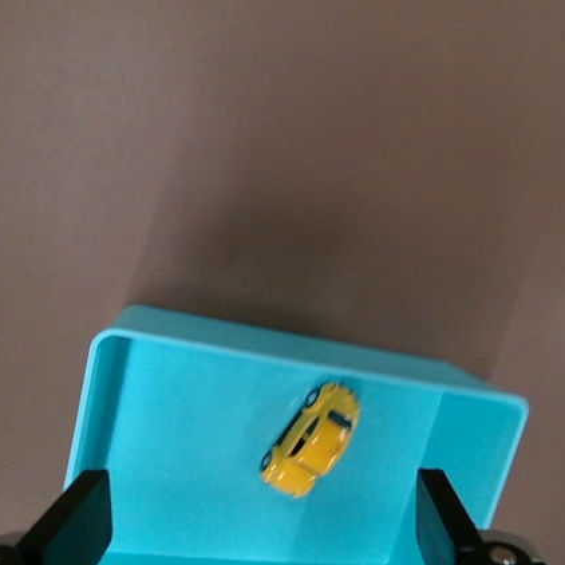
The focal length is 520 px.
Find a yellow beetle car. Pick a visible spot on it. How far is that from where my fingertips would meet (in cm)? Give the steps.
Where the fingertips would meet: at (264, 479), depth ≈ 16.4 cm
Yellow beetle car: at (307, 451), depth ≈ 42.5 cm
Forward = object depth - fingertip depth = 42.5 - 16.4 = 26.1 cm
Right of the fingertips ≈ 1.8 cm
Down from the fingertips ≈ 7.6 cm
Distance = √(forward² + right² + down²) = √(26.1² + 1.8² + 7.6²) = 27.2 cm
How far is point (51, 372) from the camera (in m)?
0.403
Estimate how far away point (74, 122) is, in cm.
37.1
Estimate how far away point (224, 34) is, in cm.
38.2
